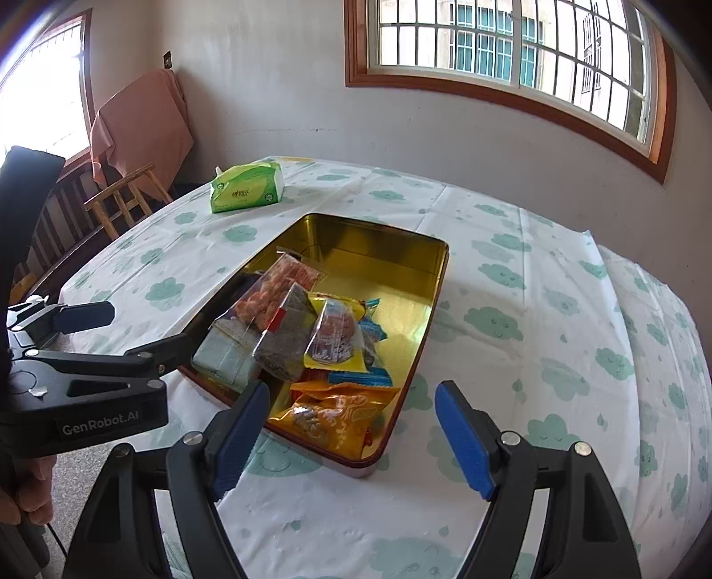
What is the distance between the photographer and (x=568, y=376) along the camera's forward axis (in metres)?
0.207

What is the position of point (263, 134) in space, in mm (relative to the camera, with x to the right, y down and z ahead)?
(-547, -1092, 1411)

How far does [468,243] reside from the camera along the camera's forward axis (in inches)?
14.29

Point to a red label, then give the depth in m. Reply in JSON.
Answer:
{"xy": [277, 320], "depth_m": 0.178}

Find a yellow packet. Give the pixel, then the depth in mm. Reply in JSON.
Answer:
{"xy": [334, 339], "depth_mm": 165}

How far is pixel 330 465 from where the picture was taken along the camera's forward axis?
16.6cm

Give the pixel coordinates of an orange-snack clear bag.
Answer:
(272, 290)

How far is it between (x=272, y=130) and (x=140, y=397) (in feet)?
5.728

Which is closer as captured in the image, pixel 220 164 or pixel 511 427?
pixel 511 427

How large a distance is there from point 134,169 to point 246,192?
6.198ft

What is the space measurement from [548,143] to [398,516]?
1.258 meters

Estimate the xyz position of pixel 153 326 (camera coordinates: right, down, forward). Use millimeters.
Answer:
(-232, 21, 262)

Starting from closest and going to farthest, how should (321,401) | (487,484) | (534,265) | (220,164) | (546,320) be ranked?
(487,484) → (321,401) → (546,320) → (534,265) → (220,164)

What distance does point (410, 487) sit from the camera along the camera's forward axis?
0.518 feet

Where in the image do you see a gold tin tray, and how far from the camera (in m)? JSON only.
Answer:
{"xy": [383, 236], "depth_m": 0.303}

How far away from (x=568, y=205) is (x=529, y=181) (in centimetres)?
20.7

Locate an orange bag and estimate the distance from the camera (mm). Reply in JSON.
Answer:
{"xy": [334, 410], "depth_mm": 153}

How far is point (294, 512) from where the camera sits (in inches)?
5.73

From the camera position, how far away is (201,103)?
143.8 cm

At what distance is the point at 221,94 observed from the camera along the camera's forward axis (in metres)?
1.321

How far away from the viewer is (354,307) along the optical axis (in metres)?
0.195

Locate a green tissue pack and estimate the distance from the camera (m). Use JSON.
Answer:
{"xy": [247, 187], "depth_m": 0.430}

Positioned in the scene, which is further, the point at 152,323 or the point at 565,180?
the point at 565,180
